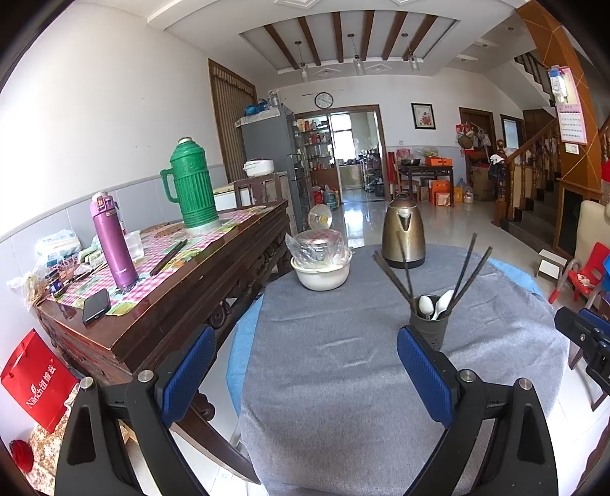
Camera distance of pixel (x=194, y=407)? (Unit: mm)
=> about 387 millimetres
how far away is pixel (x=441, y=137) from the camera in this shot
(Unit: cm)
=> about 371.1 centimetres
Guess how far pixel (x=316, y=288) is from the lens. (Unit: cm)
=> about 67.3 centimetres
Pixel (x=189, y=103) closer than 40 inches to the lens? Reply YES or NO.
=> NO
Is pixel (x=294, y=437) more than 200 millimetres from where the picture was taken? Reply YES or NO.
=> YES
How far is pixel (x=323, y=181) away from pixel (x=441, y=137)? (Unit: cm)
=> about 272.6 centimetres
